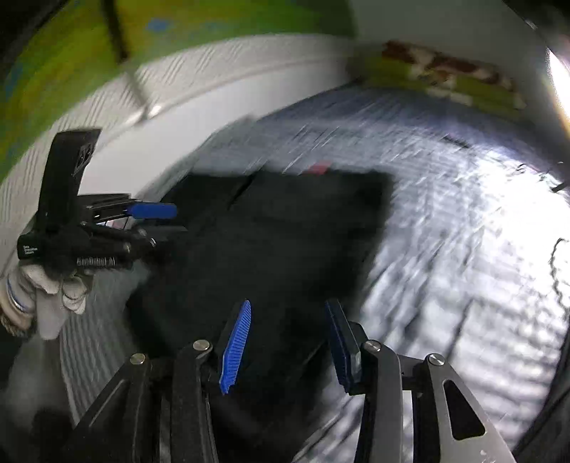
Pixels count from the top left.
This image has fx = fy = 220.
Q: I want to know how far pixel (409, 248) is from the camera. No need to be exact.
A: Approx. 22 centimeters
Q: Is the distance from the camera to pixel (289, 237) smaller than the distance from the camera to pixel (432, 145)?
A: Yes
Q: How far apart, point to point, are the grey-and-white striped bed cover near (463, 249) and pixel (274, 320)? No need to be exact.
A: Approx. 23 centimeters
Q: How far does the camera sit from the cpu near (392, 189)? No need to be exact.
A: No cpu in view, so I can't say.
